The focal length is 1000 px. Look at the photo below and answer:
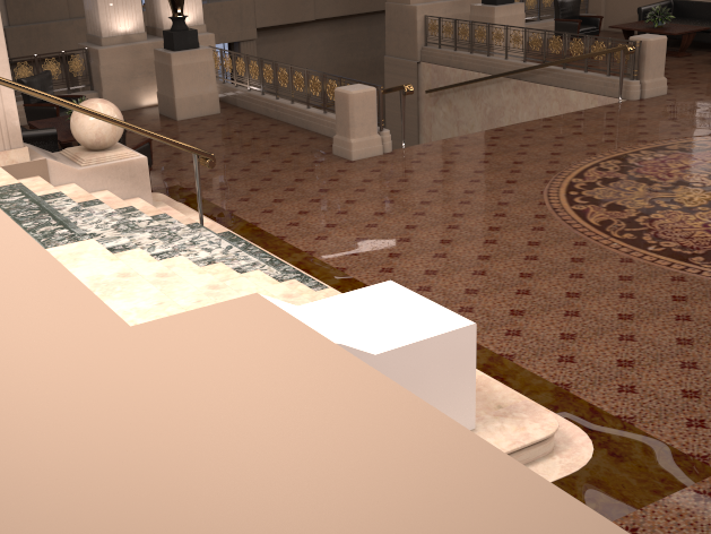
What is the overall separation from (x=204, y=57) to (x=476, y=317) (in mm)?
8423

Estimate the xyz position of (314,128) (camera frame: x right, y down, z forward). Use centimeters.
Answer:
(-56, -185, 1350)

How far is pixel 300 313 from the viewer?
18.1 ft

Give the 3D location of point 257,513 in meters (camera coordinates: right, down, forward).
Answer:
(-0.36, 0.90, 3.60)

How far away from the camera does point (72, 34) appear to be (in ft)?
70.0

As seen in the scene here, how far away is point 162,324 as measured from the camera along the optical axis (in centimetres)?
525

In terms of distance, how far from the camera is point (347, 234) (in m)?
9.49

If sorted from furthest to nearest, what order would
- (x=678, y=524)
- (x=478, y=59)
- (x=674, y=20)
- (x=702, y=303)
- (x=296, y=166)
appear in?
(x=674, y=20)
(x=478, y=59)
(x=296, y=166)
(x=702, y=303)
(x=678, y=524)

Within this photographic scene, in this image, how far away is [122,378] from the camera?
467cm

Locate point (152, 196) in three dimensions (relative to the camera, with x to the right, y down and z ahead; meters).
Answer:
(-1.94, -0.67, 9.47)

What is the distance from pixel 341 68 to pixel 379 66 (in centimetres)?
115

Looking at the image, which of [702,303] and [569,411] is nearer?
[569,411]

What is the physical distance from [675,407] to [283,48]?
20098mm

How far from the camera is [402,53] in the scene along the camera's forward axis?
18625 mm

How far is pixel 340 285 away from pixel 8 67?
3.39 m

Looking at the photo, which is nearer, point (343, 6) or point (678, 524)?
point (678, 524)

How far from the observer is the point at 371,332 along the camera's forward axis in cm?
543

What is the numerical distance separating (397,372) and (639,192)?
19.2ft

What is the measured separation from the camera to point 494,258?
8.73m

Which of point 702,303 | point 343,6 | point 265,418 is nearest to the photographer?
point 265,418

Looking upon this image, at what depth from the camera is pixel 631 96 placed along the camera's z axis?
14.4m

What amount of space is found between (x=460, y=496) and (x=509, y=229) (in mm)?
5990
